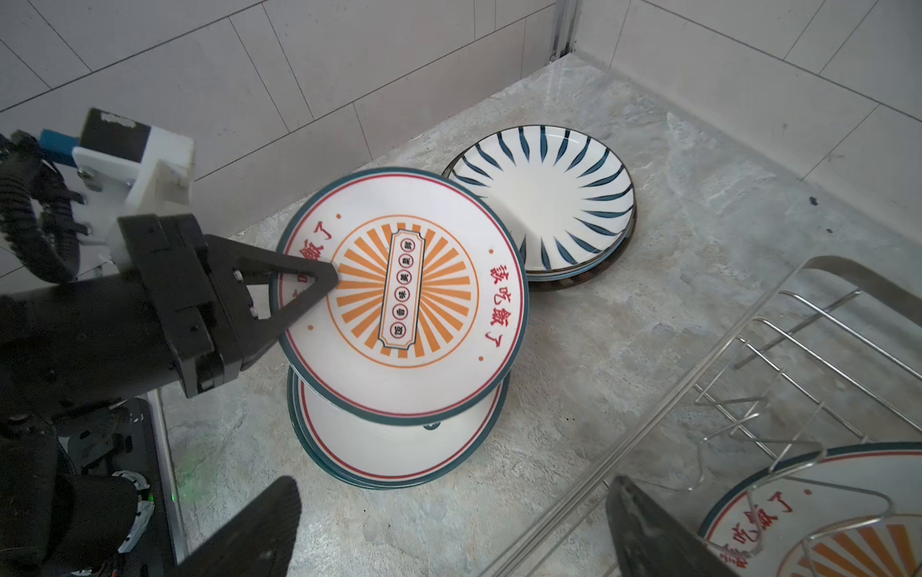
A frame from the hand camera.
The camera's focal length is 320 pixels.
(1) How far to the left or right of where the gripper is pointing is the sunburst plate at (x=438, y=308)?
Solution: left 0.9 cm
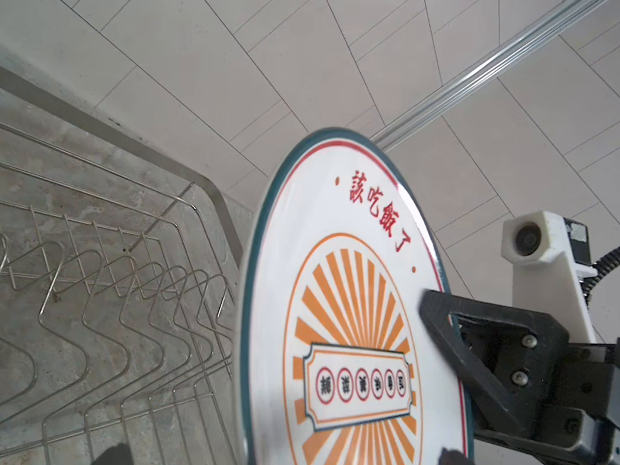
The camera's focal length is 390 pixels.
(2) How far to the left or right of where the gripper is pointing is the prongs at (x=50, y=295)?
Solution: left 18.5 cm
